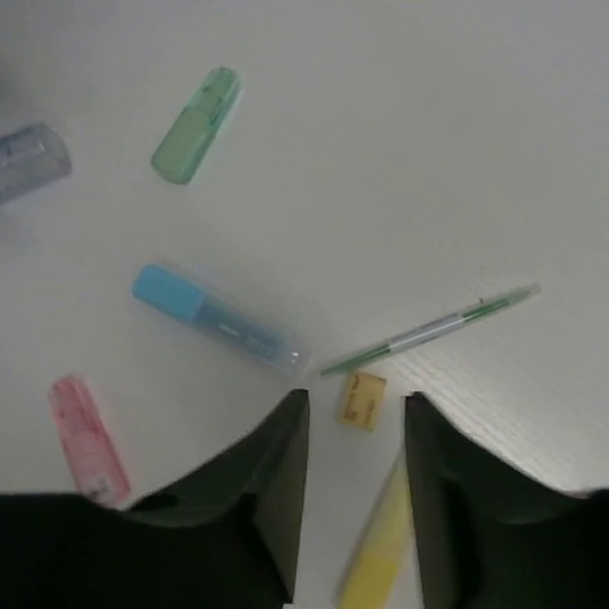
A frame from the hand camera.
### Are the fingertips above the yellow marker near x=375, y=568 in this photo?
yes

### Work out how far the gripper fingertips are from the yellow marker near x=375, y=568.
about 18.9 cm

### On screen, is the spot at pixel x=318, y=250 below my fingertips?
no

